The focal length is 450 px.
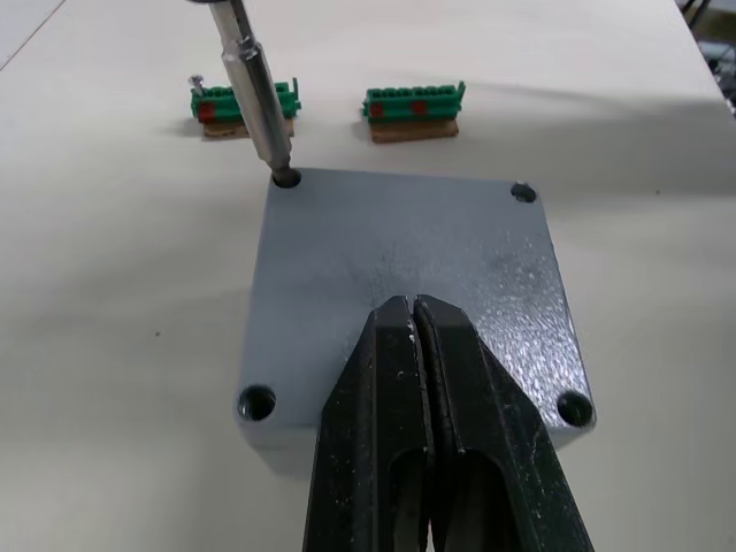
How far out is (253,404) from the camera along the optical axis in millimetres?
87

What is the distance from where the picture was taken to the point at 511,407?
0.216 ft

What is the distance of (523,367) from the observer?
0.092 meters

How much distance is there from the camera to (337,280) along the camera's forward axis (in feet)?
0.336

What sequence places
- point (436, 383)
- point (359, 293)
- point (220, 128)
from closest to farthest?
point (436, 383), point (359, 293), point (220, 128)

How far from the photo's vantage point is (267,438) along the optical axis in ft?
0.290

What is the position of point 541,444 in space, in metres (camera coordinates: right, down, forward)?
(0.023, 0.023, 0.060)

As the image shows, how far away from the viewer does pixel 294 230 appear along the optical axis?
109 millimetres

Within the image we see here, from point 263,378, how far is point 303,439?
1.4cm

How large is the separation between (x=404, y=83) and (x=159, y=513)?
208 millimetres

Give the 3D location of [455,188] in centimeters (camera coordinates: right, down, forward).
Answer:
(2.3, -2.3, 12.1)

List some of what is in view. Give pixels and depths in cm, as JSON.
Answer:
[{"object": "lid", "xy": [404, 263], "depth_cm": 10.6}]

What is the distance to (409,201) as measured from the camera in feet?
0.383

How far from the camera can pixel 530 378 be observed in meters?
0.091

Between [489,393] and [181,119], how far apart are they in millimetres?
190

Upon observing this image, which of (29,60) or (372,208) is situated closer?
(372,208)

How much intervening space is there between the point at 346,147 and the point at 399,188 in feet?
0.301

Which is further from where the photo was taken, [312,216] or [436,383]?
[312,216]
